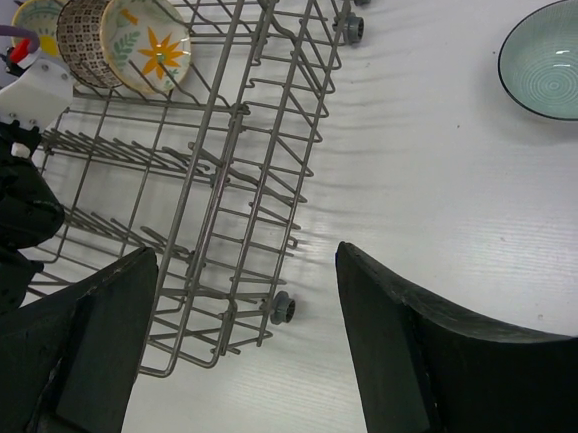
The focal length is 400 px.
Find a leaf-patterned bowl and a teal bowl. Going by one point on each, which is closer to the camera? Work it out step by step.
Leaf-patterned bowl: at (145, 43), depth ≈ 51.8 cm
Teal bowl: at (539, 53), depth ≈ 36.6 cm
Comparison: 36.6 < 51.8
Closer to the camera: teal bowl
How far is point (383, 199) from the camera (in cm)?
42.1
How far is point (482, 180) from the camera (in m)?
0.387
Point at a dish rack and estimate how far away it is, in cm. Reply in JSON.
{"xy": [232, 148], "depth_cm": 27.3}
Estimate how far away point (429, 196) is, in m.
0.403
